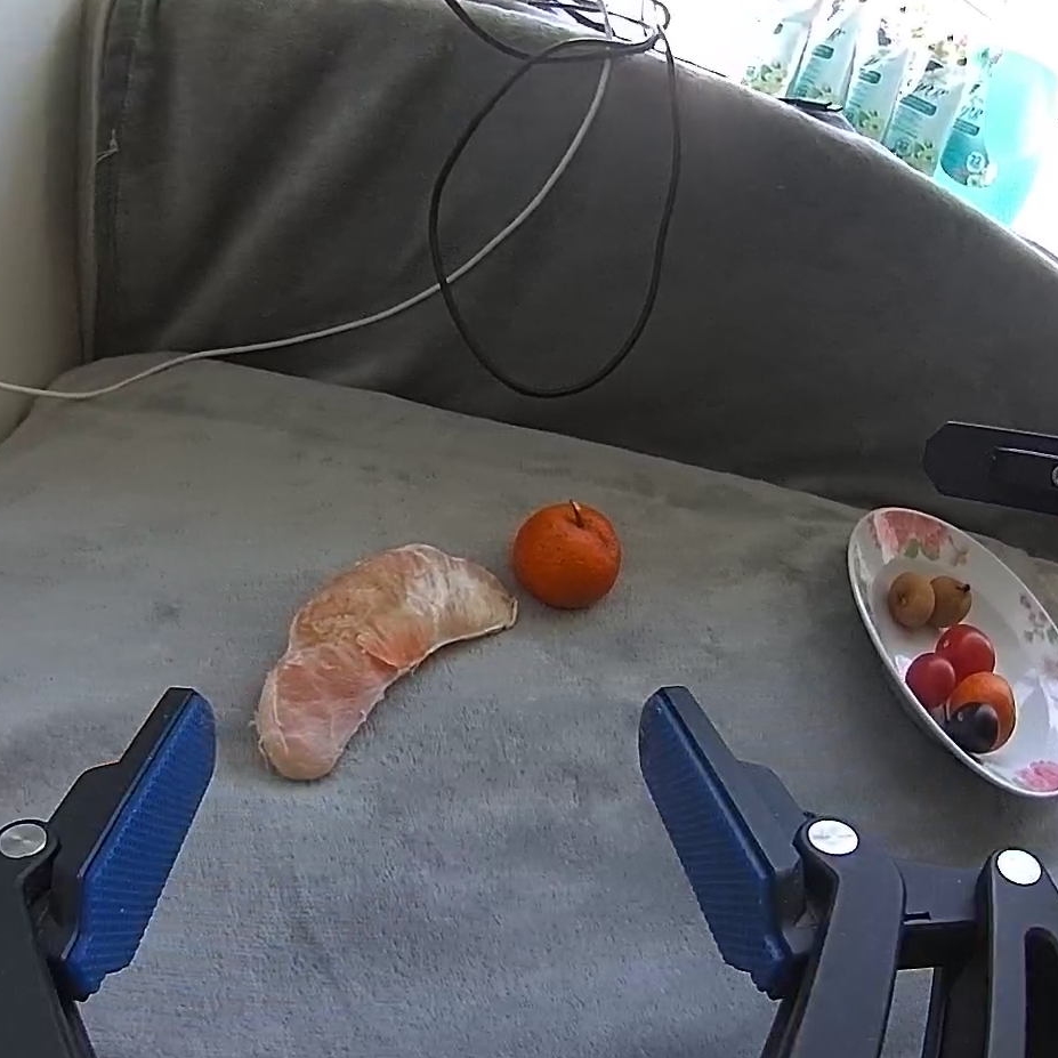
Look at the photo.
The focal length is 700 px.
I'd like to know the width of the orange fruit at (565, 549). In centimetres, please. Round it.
4 cm

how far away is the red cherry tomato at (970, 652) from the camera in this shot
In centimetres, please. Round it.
25 cm

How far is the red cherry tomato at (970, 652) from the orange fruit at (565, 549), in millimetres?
209 mm

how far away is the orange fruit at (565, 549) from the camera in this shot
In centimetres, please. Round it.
25 cm

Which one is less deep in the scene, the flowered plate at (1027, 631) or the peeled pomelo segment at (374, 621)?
The peeled pomelo segment

